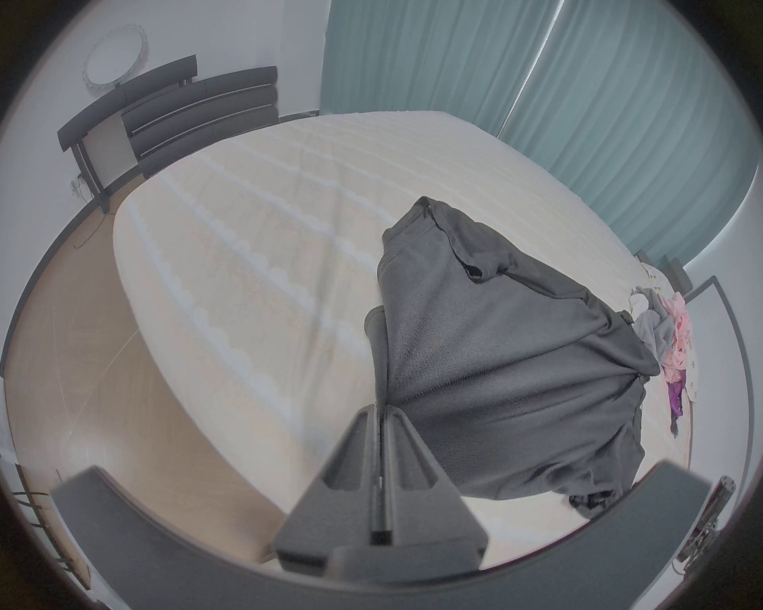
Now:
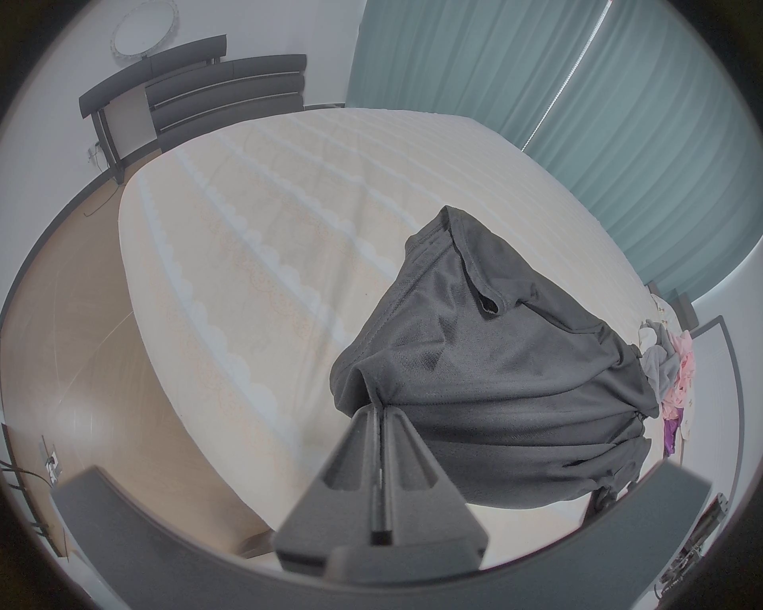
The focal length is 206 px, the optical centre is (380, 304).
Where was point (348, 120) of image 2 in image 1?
[321, 128]
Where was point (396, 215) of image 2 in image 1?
[371, 212]
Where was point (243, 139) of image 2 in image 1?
[223, 158]
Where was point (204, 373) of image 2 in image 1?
[210, 369]
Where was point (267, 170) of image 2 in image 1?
[249, 185]
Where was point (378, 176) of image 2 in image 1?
[352, 179]
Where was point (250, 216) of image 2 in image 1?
[238, 228]
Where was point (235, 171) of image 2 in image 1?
[220, 189]
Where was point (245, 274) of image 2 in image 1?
[240, 279]
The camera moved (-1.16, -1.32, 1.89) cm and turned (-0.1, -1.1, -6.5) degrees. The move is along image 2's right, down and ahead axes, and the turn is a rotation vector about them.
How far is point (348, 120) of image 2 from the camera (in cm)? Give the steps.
Match in image 1: (321, 128)
Lens distortion: too large to triangulate
Estimated depth ≈ 37.4 cm
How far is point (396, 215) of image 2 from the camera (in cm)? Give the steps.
Match in image 1: (371, 212)
Lens distortion: small
Corrected for the turn = (371, 212) rotated by (0.1, 1.1, 6.5) degrees = (385, 211)
Disparity in x = 385 - 396 = -11 px
Pixels from centre = 385 - 380 = 5 px
Depth = (focal length × move right - pixels from centre × move ahead) / disparity = (206 × (-1.16) - 5 × 1.89) / (-11) = (-238.96 - 9.45) / (-11) = -248.41 / (-11) = 22.6 cm
